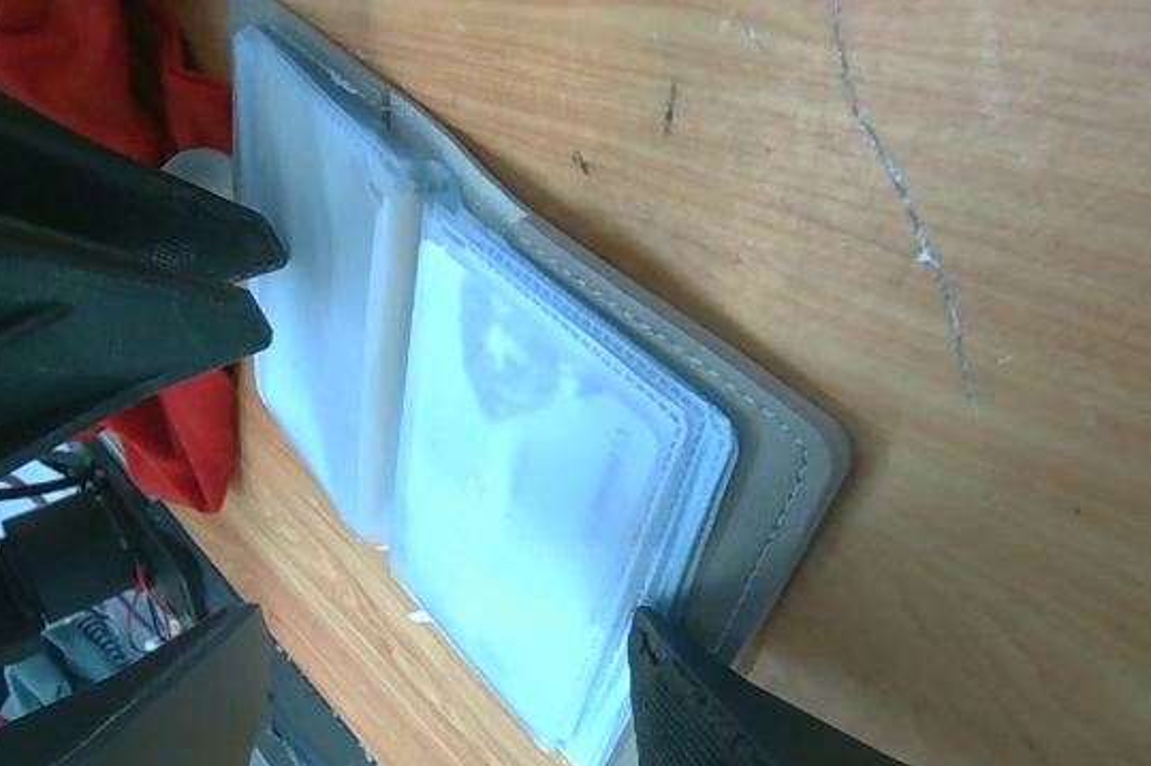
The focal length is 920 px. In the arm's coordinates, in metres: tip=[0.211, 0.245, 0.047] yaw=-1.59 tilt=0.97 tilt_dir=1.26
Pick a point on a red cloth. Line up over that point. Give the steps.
Red cloth: at (101, 73)
Where the gripper would land: (544, 573)
Offset right in the image ≈ -0.151 m
Offset up in the image ≈ 0.059 m
Image right, in the arm's axes = (cos(yaw), sin(yaw)) = (cos(-1.59), sin(-1.59)) = (-0.019, -1.000)
Image up, in the arm's axes = (-sin(yaw), cos(yaw)) = (1.000, -0.019)
Move = offset right * image right + offset up * image up = -0.151 * (-0.019, -1.000) + 0.059 * (1.000, -0.019) = (0.062, 0.150) m
New position = tip + move = (0.211, 0.245) + (0.062, 0.150) = (0.273, 0.395) m
Length of the move = sqrt(0.062^2 + 0.150^2) = 0.162 m
Lined up already (within 0.02 m)? 0.162 >= 0.02, so no
